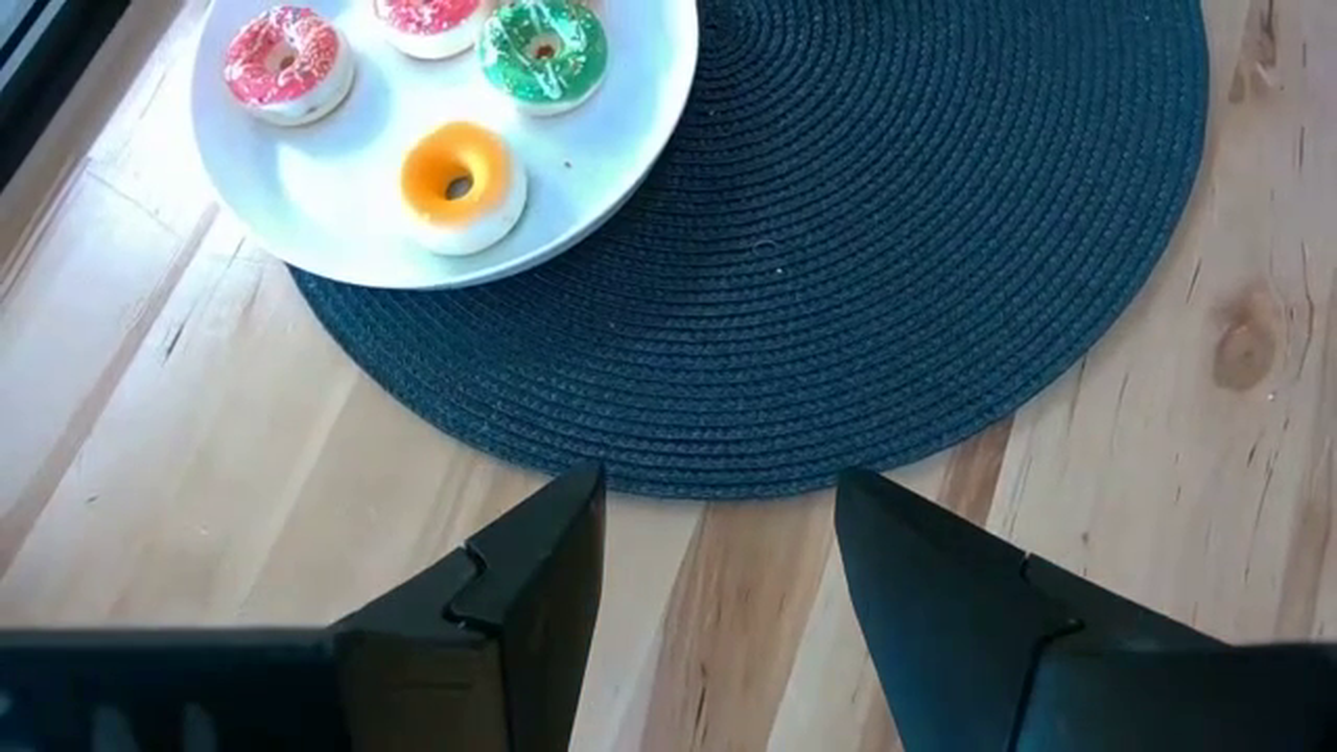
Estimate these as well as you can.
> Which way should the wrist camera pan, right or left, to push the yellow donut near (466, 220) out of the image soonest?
Right.
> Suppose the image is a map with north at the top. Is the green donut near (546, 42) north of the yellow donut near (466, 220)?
Yes.
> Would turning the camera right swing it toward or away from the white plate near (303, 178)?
Away from.
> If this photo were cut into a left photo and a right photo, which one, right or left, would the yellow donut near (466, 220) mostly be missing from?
Right.
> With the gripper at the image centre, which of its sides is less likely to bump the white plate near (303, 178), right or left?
Right.
